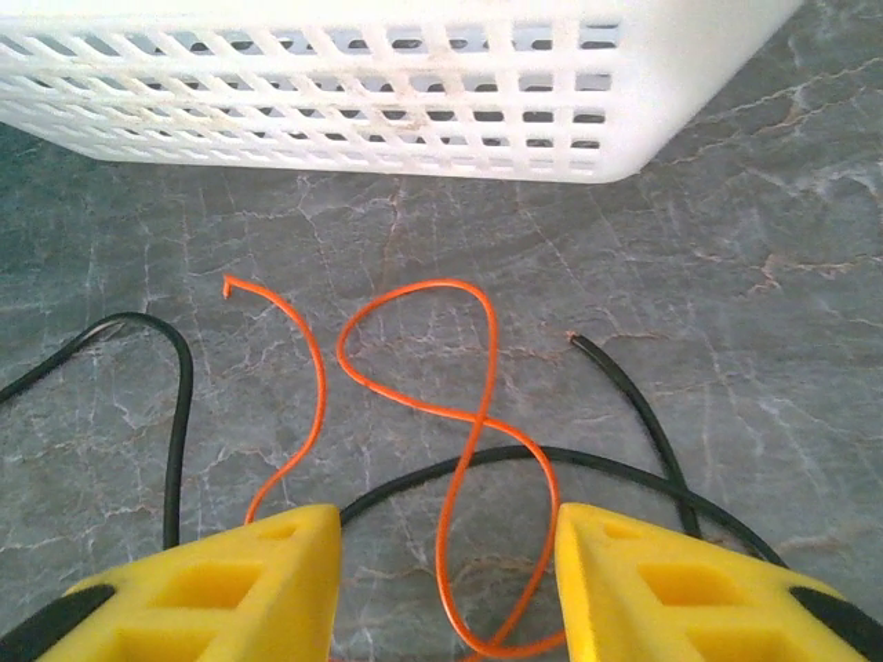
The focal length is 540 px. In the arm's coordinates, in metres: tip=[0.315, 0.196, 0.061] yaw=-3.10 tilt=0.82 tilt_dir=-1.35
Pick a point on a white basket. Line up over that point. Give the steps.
White basket: pixel (559, 90)
Where the gripper would land: (484, 527)
Error right in the image ≈ 0.024 m
Error up in the image ≈ 0.077 m
Image right, in the arm's axes = (cos(yaw), sin(yaw)) = (cos(-3.10), sin(-3.10)) = (-0.999, -0.042)
Image up, in the arm's axes = (-sin(yaw), cos(yaw)) = (0.042, -0.999)
Move = error right * image right + error up * image up = 0.024 * (-0.999, -0.042) + 0.077 * (0.042, -0.999) = (-0.021, -0.078) m
Target = tip + move = (0.315, 0.196) + (-0.021, -0.078) = (0.294, 0.118) m
Length of the move = sqrt((-0.021)^2 + (-0.078)^2) = 0.081 m
Lined up already (within 0.02 m)? 0.081 >= 0.02, so no
